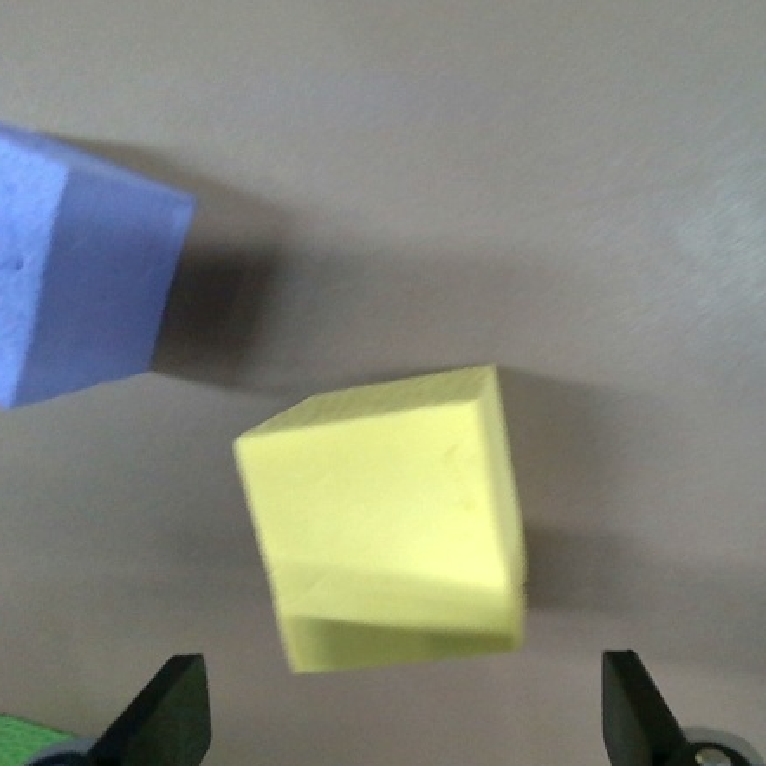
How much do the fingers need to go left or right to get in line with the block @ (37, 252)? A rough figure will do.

That's 8 centimetres to the left.

